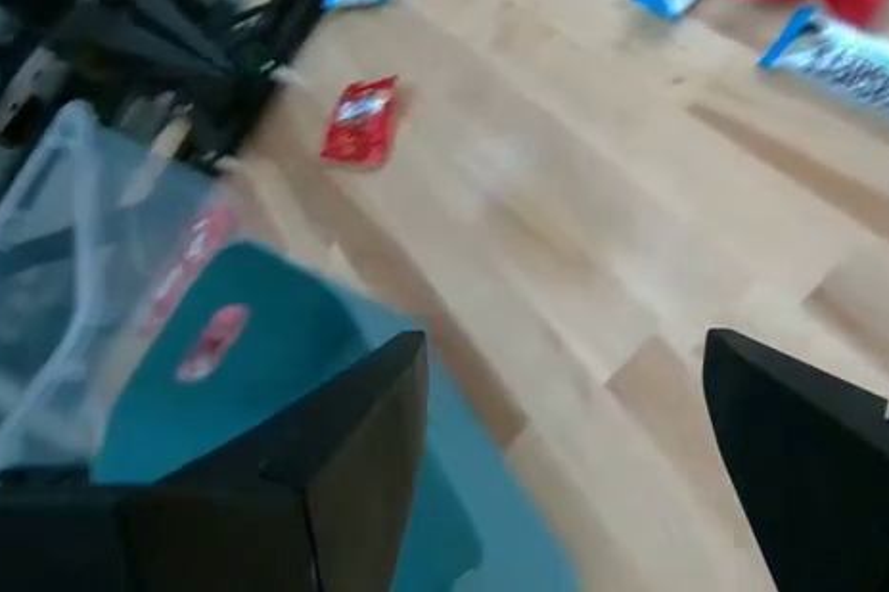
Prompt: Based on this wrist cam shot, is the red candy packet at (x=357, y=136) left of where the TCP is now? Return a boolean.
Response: true

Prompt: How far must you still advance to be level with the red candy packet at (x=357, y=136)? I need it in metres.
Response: 0.408 metres

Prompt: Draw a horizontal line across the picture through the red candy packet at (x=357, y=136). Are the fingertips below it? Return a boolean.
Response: true

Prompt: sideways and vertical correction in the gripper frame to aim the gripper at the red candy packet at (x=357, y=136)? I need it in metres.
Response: 0.140 metres left, then 0.036 metres down

